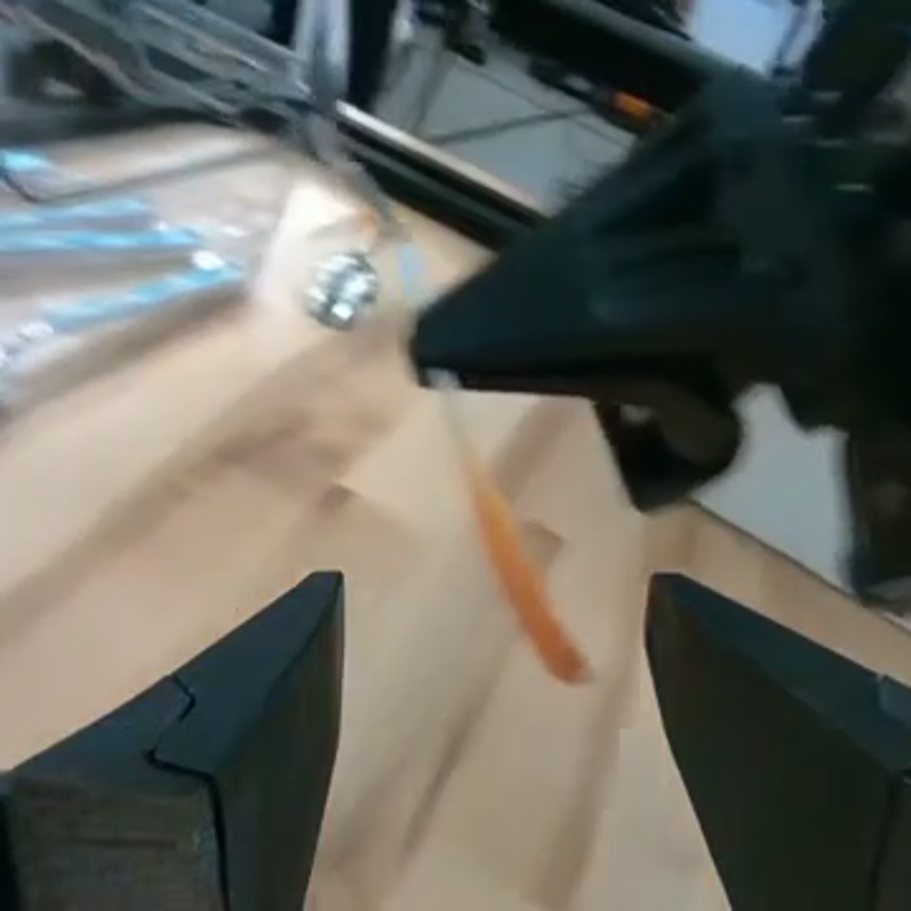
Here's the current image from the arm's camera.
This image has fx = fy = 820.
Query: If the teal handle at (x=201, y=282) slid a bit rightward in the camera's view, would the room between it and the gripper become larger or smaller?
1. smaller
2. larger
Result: 1
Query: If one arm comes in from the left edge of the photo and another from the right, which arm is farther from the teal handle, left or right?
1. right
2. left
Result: 1
